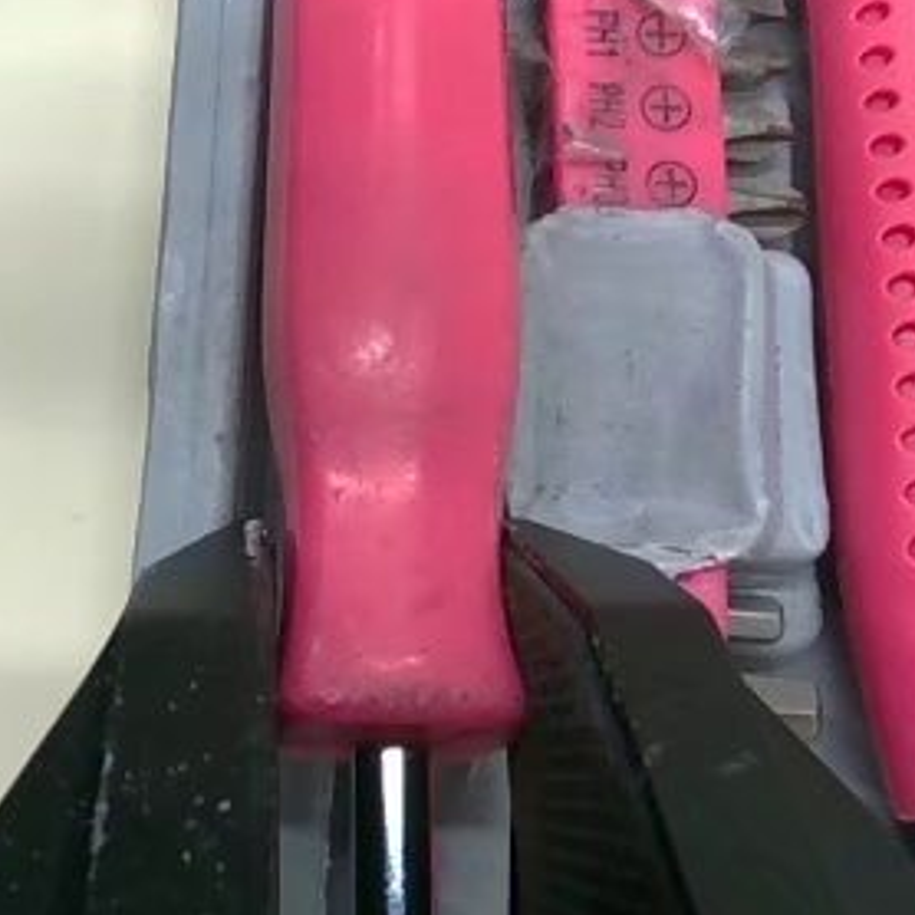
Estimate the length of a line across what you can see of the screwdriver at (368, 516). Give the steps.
Actual span: about 1.6 cm
Edges: (283, 518), (500, 515)
Span in pixels = sqrt((500 - 283)^2 + (518 - 515)^2) = 217 px
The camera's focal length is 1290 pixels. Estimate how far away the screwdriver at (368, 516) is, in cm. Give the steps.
Depth = focal length * actual span / span in pixels = 1290 * 1.6 / 217 = 9.5 cm
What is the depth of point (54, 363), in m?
0.135
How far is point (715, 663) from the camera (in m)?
0.076
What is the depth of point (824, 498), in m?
0.111
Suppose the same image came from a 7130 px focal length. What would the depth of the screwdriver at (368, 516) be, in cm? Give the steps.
Depth = focal length * actual span / span in pixels = 7130 * 1.6 / 217 = 52.6 cm
